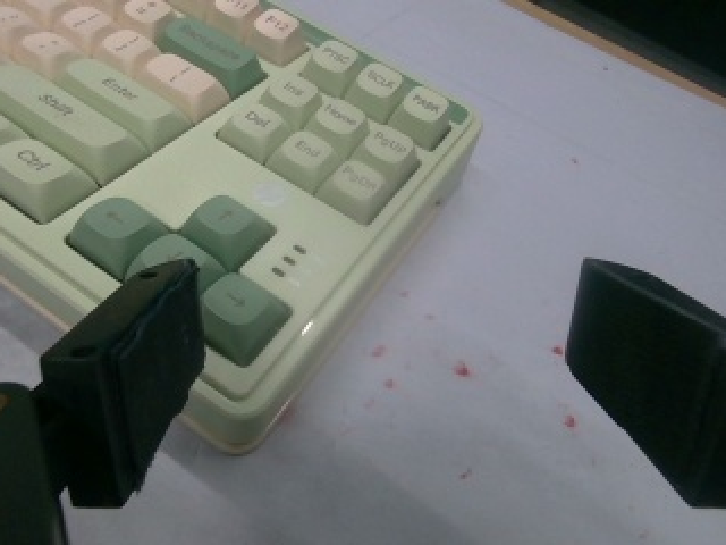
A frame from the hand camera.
Quick one: point (348, 123) or point (239, 373), which is farther out from the camera?
Answer:
Point (348, 123)
From the camera's viewpoint, is point (584, 455) closer in than point (339, 507)?
Answer:
No
Point (134, 330) — depth?
Answer:
About 0.071 meters
Need depth of point (427, 101) from the camera.
Answer:
About 0.175 meters
What depth does the camera see point (572, 466) at?
Answer:
About 0.146 meters
How much distance lies between point (339, 507) and point (239, 373), point to point?
Answer:
About 0.043 meters
